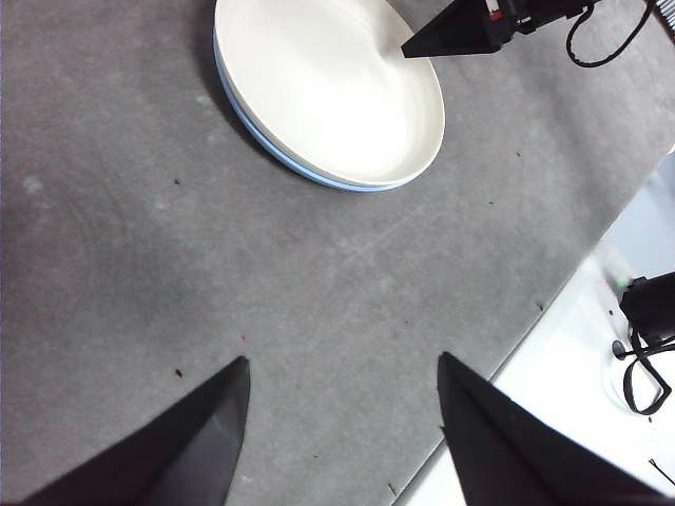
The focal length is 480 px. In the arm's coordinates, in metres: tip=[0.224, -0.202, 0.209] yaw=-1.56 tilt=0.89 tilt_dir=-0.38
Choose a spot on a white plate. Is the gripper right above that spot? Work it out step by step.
White plate: pixel (320, 76)
Where the gripper would land: (210, 431)
Gap right in the image ≈ 0.055 m
Gap up in the image ≈ 0.279 m
Image right, in the arm's axes = (cos(yaw), sin(yaw)) = (cos(-1.56), sin(-1.56)) = (0.011, -1.000)
Image up, in the arm's axes = (-sin(yaw), cos(yaw)) = (1.000, 0.011)
Move = gap right · image right + gap up · image up = 0.055 · (0.011, -1.000) + 0.279 · (1.000, 0.011) = (0.280, -0.052) m
New position = tip + move = (0.224, -0.202) + (0.280, -0.052) = (0.504, -0.254) m
Distance to move = √(0.280² + (-0.052)²) = 0.285 m
Lined up (within 0.02 m)? 0.285 ≥ 0.02, so no
